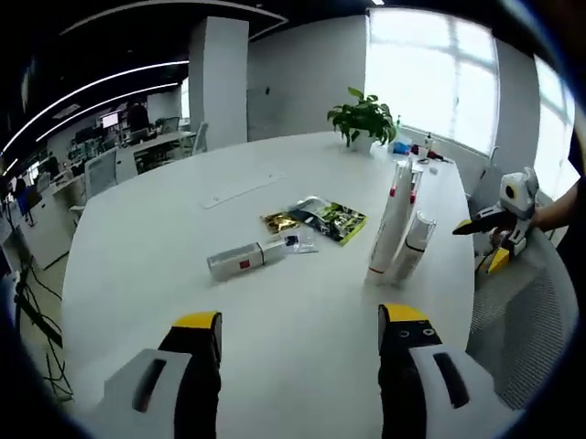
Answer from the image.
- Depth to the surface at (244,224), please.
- Approx. 38.4 cm.
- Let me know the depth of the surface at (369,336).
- Approx. 19.3 cm.
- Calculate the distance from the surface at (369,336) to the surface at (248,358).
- Approx. 14.5 cm.
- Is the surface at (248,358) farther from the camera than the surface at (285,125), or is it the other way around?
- The surface at (285,125).
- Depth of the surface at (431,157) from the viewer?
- Approx. 115.6 cm.
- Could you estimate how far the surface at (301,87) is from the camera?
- Approx. 253.7 cm.
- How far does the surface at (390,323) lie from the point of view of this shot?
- Approx. 7.9 cm.
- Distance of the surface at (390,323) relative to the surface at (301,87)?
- Approx. 325.0 cm.
